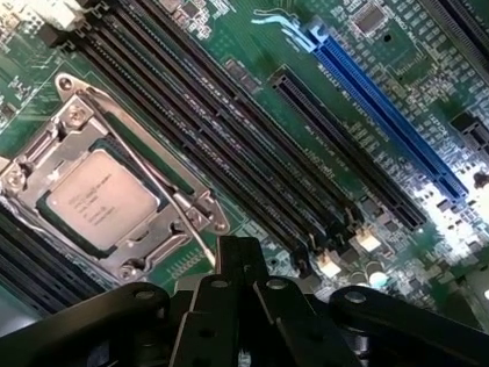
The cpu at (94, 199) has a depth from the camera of 205 millimetres.
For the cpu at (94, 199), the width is 39 millimetres.
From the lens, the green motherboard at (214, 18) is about 178 millimetres away.
